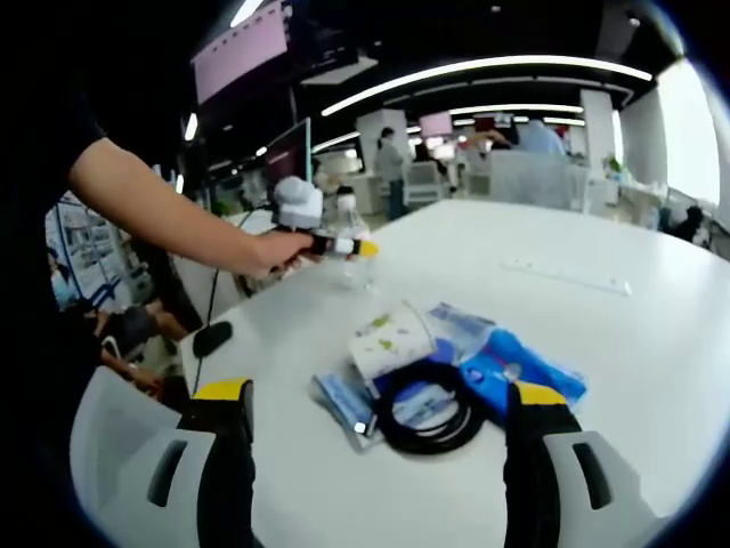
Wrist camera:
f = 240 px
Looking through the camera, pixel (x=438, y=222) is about 794mm away.
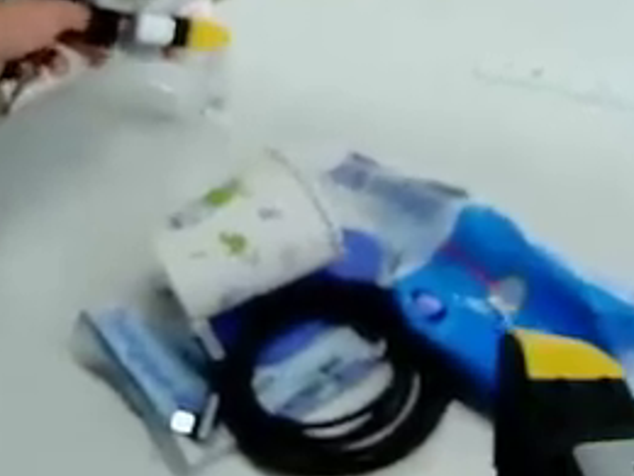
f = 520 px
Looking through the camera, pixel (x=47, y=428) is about 232mm away.
